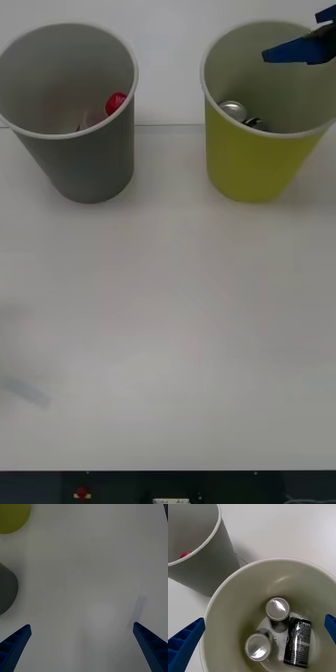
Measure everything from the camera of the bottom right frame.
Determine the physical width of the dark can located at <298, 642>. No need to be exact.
2 in
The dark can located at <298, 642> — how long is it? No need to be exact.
4 in
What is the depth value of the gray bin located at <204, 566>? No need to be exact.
13 in
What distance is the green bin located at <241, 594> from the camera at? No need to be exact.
11 in
